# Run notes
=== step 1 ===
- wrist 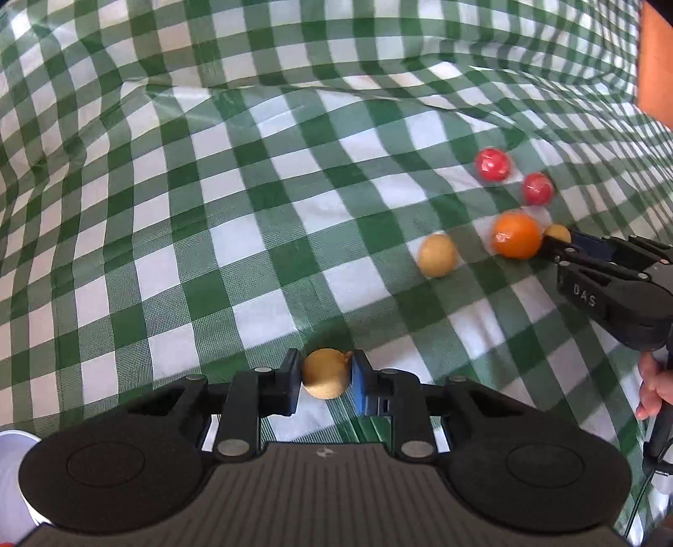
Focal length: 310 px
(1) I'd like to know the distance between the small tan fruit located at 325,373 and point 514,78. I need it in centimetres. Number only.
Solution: 45.3
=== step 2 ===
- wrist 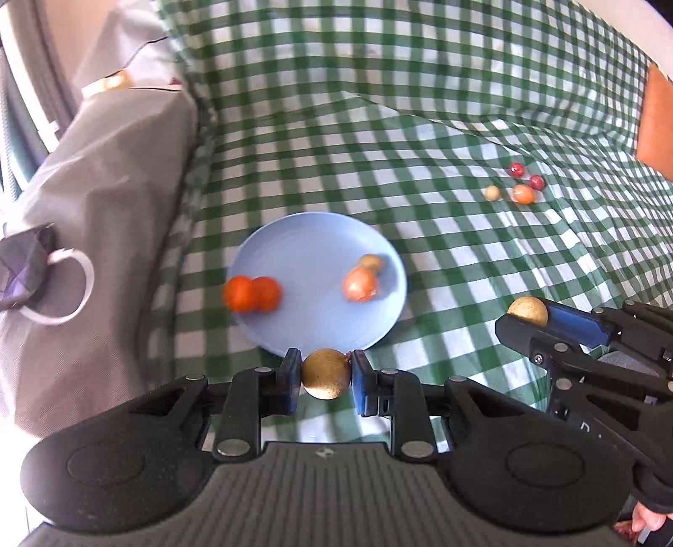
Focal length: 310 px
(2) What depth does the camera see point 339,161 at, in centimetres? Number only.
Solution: 50.1
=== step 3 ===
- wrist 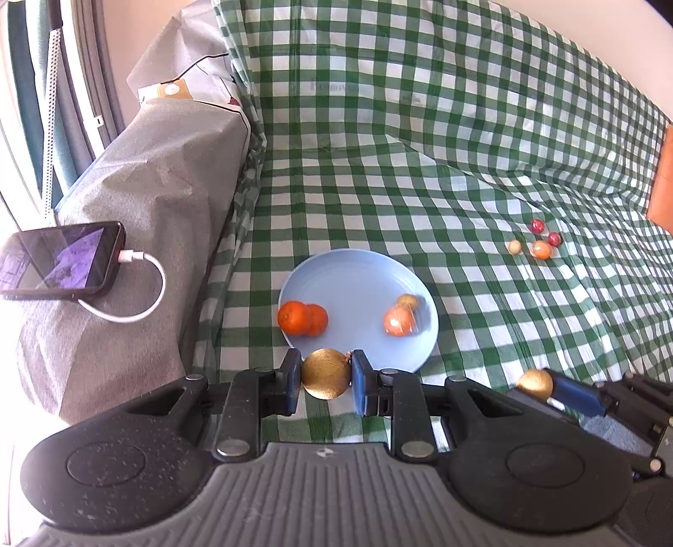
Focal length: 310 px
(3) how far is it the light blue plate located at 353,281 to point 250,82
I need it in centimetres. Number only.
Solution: 43.1
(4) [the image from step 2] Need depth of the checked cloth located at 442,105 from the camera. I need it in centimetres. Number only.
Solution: 59.2
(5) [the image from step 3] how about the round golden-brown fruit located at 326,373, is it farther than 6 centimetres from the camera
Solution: yes
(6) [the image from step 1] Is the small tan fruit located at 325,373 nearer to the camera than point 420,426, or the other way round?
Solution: point 420,426
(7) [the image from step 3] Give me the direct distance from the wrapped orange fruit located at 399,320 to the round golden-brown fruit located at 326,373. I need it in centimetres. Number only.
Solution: 24.3
